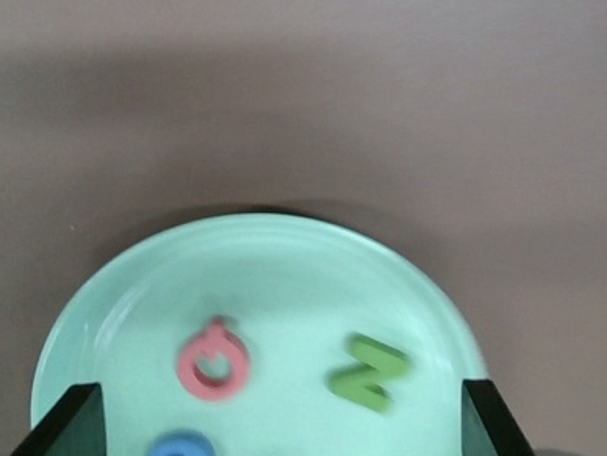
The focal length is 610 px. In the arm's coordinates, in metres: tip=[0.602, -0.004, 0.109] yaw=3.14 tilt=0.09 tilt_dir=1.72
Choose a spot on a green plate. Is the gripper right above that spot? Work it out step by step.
Green plate: pixel (335, 445)
Where the gripper would land: (292, 258)
Offset right in the image: about 0.019 m
Offset up in the image: about -0.096 m
Image right, in the arm's axes = (cos(yaw), sin(yaw)) = (cos(3.14), sin(3.14)) = (-1.000, 0.002)
Image up, in the arm's axes = (-sin(yaw), cos(yaw)) = (-0.002, -1.000)
Move = offset right * image right + offset up * image up = 0.019 * (-1.000, 0.002) + (-0.096) * (-0.002, -1.000) = (-0.019, 0.096) m
Target = tip + move = (0.602, -0.004) + (-0.019, 0.096) = (0.583, 0.092) m
Distance to move = sqrt((-0.019)^2 + 0.096^2) = 0.098 m
Lined up (within 0.02 m)? 0.098 >= 0.02, so no
